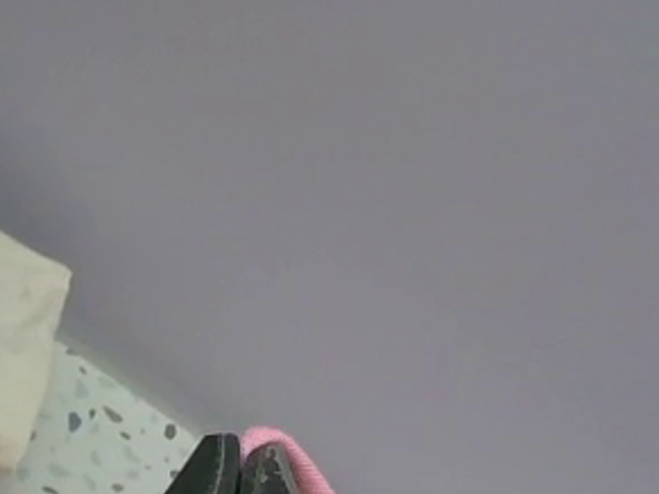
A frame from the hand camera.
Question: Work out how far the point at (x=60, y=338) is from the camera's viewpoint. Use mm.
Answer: About 811mm from the camera.

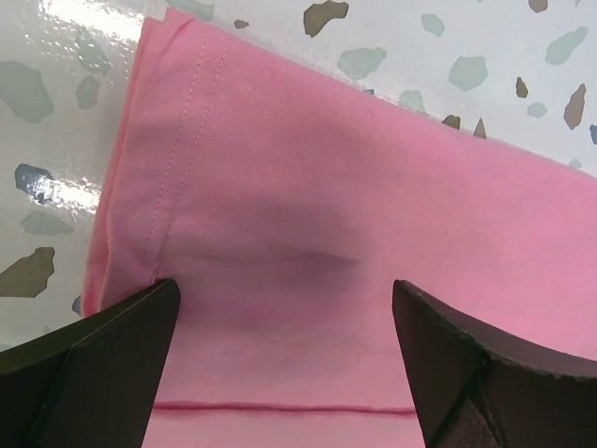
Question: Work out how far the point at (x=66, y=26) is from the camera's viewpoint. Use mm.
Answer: About 123mm from the camera.

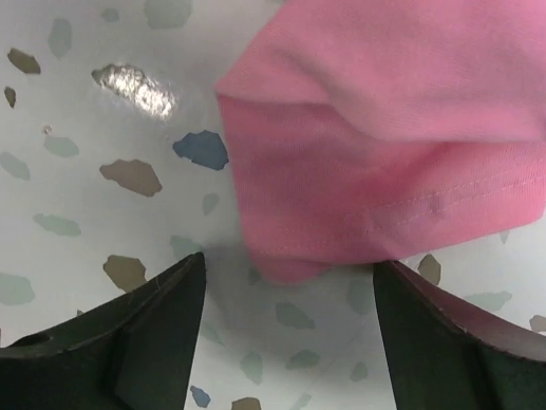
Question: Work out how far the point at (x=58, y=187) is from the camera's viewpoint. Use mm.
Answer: About 147mm from the camera.

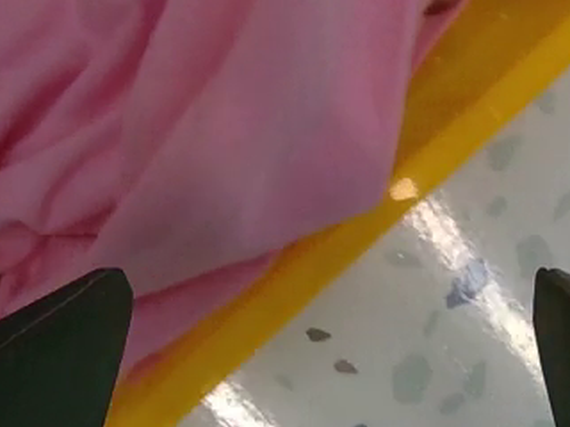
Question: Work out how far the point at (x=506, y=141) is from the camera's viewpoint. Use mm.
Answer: About 257mm from the camera.

